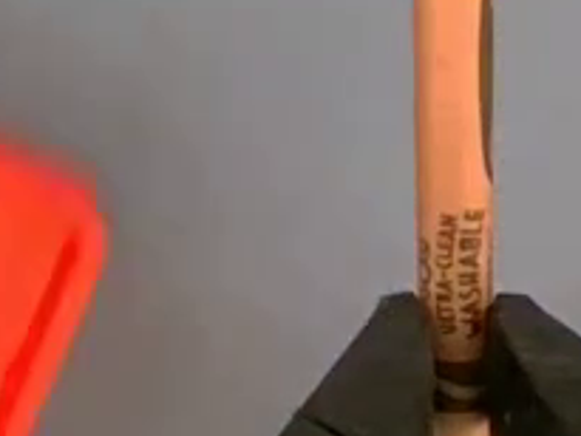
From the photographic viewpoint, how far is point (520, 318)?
0.10 meters

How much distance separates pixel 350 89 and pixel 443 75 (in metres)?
0.14

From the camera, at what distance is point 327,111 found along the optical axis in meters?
0.23

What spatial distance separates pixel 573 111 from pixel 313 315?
0.09 meters

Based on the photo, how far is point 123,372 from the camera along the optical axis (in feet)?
0.83

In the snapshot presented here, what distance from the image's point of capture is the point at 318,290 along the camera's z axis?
0.24 m

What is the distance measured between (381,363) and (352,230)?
15.4 centimetres

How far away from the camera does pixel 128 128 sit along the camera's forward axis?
233mm

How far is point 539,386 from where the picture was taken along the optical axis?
3.18 inches

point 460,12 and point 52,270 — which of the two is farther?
point 52,270

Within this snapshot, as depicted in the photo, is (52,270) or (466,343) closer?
(466,343)

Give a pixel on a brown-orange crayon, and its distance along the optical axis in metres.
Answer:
(452, 32), 0.091 metres

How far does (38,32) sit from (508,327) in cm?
16.6

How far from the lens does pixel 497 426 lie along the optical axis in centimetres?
9.5

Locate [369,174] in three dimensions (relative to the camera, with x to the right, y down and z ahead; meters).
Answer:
(0.021, -0.011, 0.234)

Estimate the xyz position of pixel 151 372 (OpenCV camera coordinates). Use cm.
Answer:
(-3.6, 4.1, 25.1)

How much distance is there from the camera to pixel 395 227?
23.8 centimetres

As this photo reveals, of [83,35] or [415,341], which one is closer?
[415,341]
